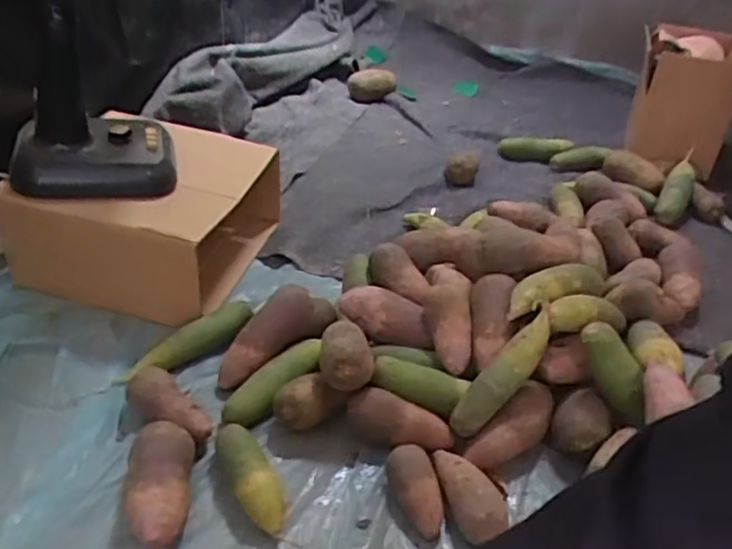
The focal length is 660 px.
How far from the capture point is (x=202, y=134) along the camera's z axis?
49.11 inches

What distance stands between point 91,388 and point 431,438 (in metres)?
0.495

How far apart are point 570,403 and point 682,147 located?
3.529 ft

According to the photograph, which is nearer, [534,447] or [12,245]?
[534,447]

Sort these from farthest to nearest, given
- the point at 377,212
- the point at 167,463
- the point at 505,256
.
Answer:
the point at 377,212 → the point at 505,256 → the point at 167,463

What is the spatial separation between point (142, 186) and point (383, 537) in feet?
2.184

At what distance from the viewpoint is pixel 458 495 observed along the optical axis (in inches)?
30.80

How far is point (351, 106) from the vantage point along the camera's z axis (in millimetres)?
1974

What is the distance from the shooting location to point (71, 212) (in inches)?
39.28

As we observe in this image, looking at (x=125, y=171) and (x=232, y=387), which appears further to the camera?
(x=125, y=171)

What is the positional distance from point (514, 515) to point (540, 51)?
6.199ft

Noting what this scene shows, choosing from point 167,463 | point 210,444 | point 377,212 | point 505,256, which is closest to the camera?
point 167,463

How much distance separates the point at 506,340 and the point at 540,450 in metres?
0.155

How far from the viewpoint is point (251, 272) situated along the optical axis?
1199mm

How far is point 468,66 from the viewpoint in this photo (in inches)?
98.08

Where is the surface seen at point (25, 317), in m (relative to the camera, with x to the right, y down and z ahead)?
(-0.546, 0.069, 1.052)

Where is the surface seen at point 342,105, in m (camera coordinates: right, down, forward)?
(-0.070, -0.505, 1.965)

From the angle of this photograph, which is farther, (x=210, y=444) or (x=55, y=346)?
(x=55, y=346)

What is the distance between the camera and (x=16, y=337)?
1.012m

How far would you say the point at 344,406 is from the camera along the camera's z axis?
898 millimetres

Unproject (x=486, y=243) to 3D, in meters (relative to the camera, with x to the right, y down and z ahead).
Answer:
(0.189, -0.049, 1.030)

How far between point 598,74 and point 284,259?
1.478 meters

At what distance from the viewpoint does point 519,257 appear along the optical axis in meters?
1.003
